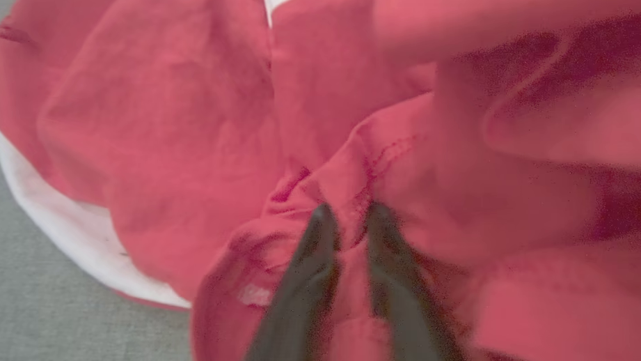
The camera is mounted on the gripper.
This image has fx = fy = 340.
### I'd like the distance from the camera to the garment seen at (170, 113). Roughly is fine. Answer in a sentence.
The camera is separated from the garment seen at (170, 113) by 0.11 metres.

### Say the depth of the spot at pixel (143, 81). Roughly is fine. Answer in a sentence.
The camera depth at the spot at pixel (143, 81) is 0.11 metres.

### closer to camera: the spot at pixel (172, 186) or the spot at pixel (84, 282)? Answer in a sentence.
The nearer to the camera, of the spot at pixel (172, 186) and the spot at pixel (84, 282), is the spot at pixel (172, 186).

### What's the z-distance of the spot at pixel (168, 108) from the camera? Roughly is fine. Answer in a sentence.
The camera is separated from the spot at pixel (168, 108) by 0.11 metres.

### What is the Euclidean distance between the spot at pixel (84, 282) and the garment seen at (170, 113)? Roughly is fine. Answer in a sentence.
The distance of the spot at pixel (84, 282) from the garment seen at (170, 113) is about 0.08 metres.

